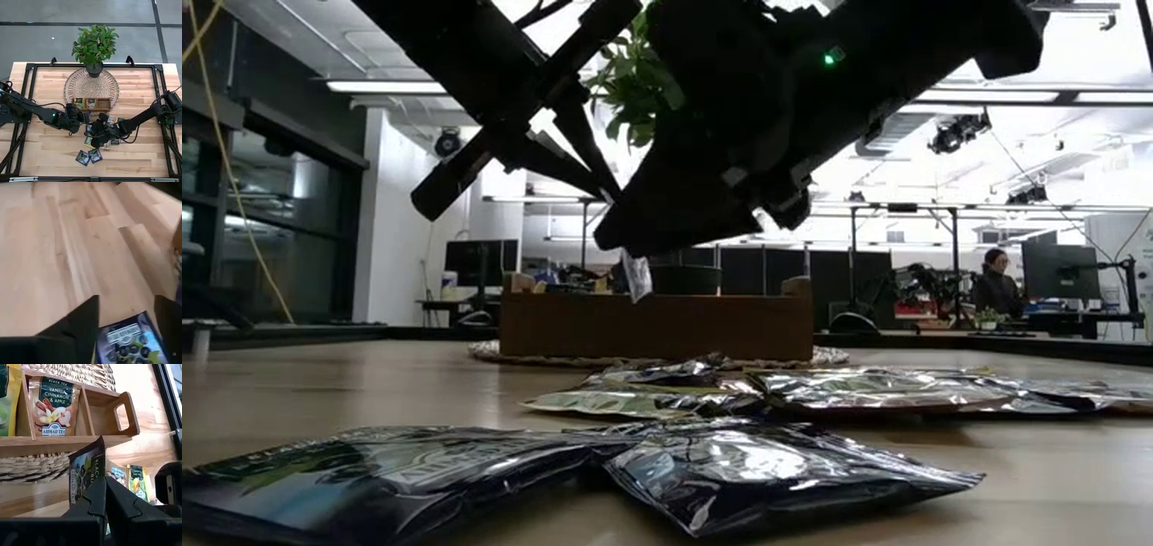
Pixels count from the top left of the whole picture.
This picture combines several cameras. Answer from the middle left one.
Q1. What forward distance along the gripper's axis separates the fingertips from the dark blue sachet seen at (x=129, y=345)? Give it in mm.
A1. It's 24 mm.

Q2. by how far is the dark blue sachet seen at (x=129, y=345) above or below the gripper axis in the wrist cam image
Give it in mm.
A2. Go 61 mm down.

